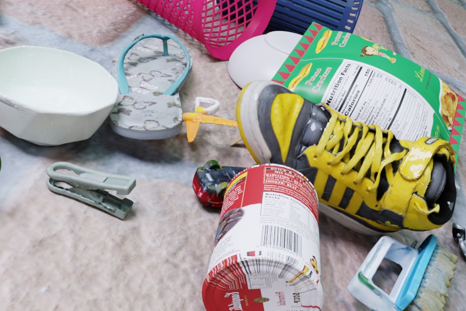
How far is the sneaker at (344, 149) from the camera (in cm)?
47.6
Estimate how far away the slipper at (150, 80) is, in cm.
59.6
